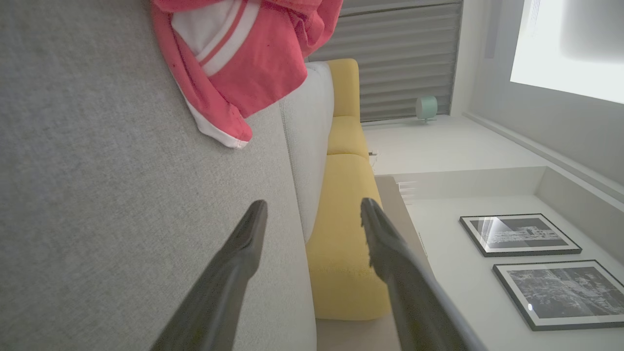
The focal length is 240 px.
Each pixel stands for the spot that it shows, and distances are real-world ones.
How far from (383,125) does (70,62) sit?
364.2 cm

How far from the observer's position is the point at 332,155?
179.9 cm

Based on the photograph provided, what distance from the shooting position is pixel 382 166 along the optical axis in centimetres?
226.5

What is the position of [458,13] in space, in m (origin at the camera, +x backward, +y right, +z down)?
(-3.008, 1.924, -2.262)

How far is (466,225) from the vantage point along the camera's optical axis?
178.1 centimetres

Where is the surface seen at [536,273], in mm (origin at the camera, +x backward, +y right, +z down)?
(-1348, 1324, 516)

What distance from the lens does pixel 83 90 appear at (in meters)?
0.115

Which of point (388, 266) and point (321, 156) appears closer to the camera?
point (388, 266)

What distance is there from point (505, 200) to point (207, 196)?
8.396 feet

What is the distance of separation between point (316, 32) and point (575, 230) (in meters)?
2.439

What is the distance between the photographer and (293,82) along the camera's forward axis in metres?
0.207

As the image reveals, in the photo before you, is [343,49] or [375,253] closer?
[375,253]

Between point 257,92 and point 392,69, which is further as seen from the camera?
point 392,69

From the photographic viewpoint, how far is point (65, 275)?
112mm

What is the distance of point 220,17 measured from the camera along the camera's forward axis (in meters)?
0.155

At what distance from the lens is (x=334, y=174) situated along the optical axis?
4.951 ft

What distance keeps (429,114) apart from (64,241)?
357.2cm
